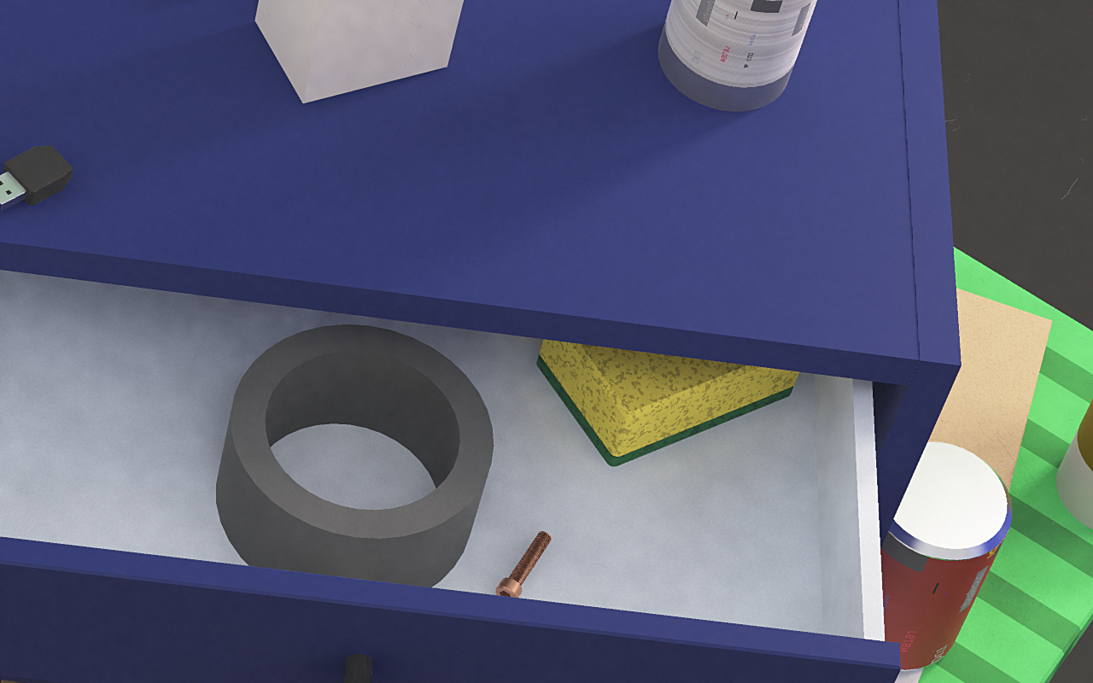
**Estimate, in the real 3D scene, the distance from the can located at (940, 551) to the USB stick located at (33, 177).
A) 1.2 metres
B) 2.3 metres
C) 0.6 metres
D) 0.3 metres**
C

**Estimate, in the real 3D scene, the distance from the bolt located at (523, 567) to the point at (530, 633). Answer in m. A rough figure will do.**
0.1 metres

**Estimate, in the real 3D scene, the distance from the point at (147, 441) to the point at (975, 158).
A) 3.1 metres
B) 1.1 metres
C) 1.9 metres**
C

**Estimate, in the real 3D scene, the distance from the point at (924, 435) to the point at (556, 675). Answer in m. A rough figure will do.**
0.2 metres

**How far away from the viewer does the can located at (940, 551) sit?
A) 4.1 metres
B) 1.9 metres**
B

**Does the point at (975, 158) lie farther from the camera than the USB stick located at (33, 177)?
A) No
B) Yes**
B

